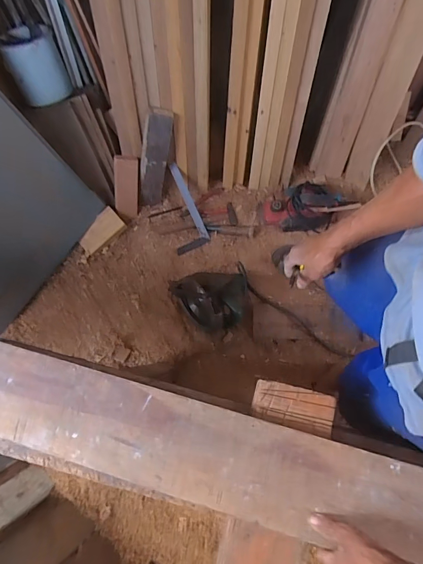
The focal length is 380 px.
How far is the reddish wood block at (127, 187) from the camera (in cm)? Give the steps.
Opposite edges: (126, 156), (126, 218)
Real size parallel to the image plane ≈ 22.1 cm
Size in the image = 218 - 156 = 62 px
Depth = focal length * real size / size in the image = 380 * 22.1 / 62 = 135.5 cm
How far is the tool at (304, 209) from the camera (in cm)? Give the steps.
Opposite edges: (266, 225), (351, 195)
Real size parallel to the image plane ≈ 32.7 cm
Size in the image = sqrt((351 - 266)^2 + (225 - 195)^2) = 90 px
Depth = focal length * real size / size in the image = 380 * 32.7 / 90 = 138.1 cm
